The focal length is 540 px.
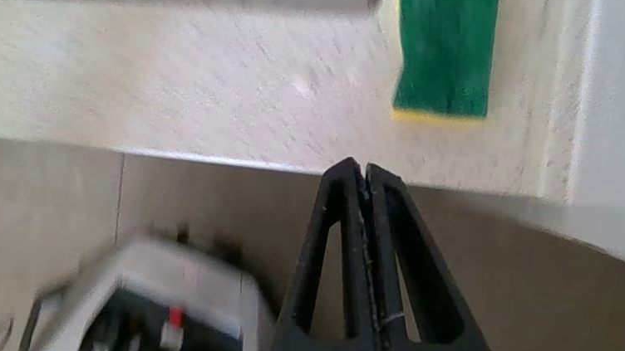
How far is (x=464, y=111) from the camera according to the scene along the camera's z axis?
33.3 centimetres

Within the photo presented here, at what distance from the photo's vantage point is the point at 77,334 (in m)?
1.103

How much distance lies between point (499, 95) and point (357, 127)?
3.66 inches

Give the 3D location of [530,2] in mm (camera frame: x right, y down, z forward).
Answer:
(134, -105, 331)

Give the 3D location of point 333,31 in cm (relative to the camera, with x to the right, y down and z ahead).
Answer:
(1.5, -9.5, 36.2)

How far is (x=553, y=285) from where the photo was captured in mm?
1378

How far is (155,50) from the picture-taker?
1.214 ft

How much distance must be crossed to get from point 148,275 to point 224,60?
2.845ft

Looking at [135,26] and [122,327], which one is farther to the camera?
[122,327]

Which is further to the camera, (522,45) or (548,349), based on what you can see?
(548,349)

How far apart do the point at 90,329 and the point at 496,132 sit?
3.376ft

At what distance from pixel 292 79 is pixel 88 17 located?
151 millimetres

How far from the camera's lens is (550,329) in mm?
1358

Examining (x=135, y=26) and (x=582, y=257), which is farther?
(x=582, y=257)

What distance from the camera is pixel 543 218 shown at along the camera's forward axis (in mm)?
323

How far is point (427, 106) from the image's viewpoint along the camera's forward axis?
1.104ft

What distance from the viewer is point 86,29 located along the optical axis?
0.376 m

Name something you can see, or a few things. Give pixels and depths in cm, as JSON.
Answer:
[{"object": "sponge", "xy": [447, 38], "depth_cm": 33.9}]
